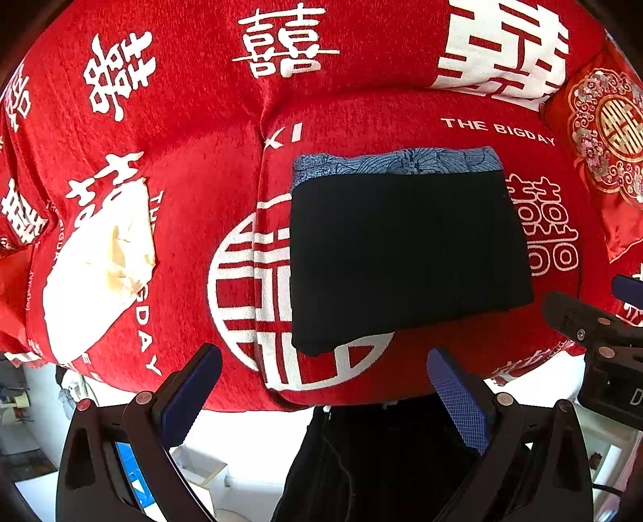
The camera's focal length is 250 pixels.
[INFO] farther from camera (the red sofa seat near column 354, row 378 vs the black pants near column 406, row 257): The red sofa seat.
[INFO] est. distance the black pants near column 406, row 257 to the red sofa seat near column 354, row 378: 17.1 cm.
[INFO] distance camera to the spot at pixel column 462, row 169: 23.5 cm.
[INFO] d(the blue patterned waistband near column 398, row 163, the spot at pixel column 277, row 116): 30.6 cm.
[INFO] the spot at pixel column 184, row 229 to the spot at pixel column 462, row 169 straight line: 41.5 cm.
[INFO] the spot at pixel column 455, row 157 camera range: 23.5 cm.
[INFO] the blue patterned waistband near column 398, row 163 observed depth: 24.4 cm.
[INFO] range the spot at pixel column 464, row 154 to the spot at pixel column 455, row 157: 1.3 cm.
